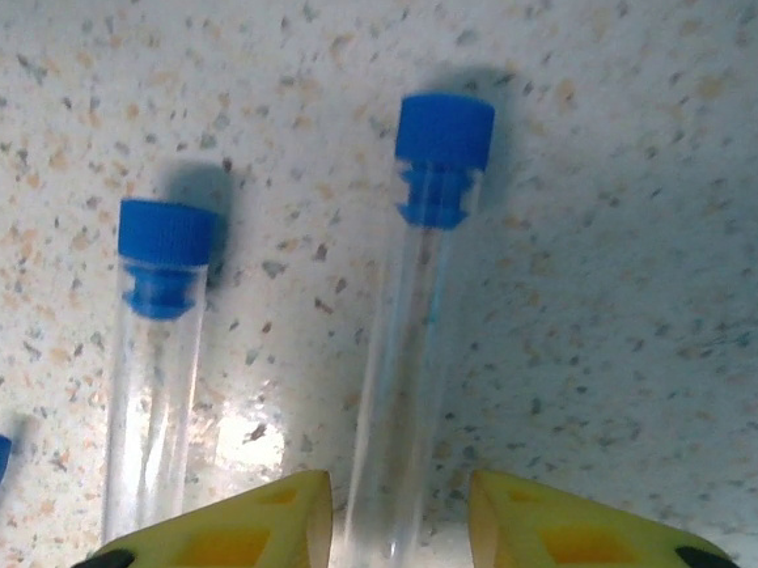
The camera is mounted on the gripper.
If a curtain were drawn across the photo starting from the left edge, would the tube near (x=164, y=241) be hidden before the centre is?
Yes
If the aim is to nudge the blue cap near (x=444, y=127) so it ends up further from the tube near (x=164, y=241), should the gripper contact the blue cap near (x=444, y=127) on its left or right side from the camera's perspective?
Left
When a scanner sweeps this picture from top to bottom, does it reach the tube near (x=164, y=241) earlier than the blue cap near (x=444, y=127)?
No
